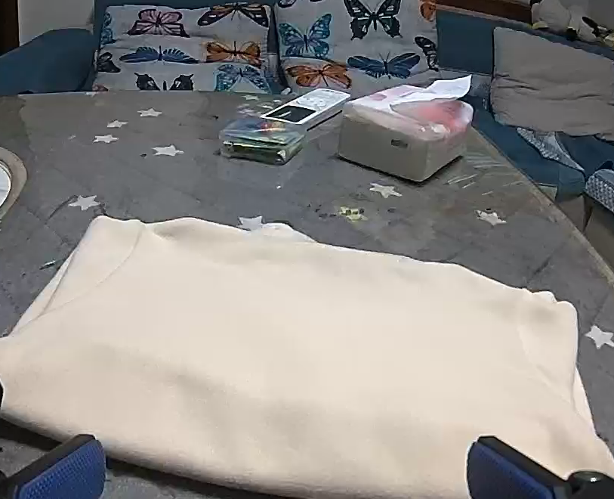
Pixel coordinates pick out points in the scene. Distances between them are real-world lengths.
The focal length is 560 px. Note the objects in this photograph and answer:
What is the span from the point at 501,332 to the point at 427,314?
0.039m

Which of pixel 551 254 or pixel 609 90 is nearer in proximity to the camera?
pixel 551 254

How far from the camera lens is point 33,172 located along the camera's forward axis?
1.449 ft

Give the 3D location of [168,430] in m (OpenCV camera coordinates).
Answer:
(-0.053, 0.068, 0.203)

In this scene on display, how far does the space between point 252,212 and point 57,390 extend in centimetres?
22.3

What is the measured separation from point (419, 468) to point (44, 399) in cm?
14.8

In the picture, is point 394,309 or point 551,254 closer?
point 394,309

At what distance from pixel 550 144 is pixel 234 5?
1.226 meters

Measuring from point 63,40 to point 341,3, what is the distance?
0.984 metres

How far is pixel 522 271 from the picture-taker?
0.371 metres

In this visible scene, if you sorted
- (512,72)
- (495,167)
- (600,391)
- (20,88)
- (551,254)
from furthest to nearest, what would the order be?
(512,72)
(20,88)
(495,167)
(551,254)
(600,391)

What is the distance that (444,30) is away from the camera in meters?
2.068

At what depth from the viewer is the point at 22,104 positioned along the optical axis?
61.6 cm

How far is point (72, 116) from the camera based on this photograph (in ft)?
1.888

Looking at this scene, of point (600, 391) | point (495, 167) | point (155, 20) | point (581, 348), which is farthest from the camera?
point (155, 20)

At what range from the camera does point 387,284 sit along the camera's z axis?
294 mm

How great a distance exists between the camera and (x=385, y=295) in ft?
0.934

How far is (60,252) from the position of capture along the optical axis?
0.334m

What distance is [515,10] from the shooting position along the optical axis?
2355 mm

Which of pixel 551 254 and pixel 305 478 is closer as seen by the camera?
pixel 305 478

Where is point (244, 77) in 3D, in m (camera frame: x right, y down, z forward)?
(-0.205, -0.578, 1.823)

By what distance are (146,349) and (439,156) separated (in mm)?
344

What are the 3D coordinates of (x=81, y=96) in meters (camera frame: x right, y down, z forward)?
(-0.279, -0.197, 0.649)
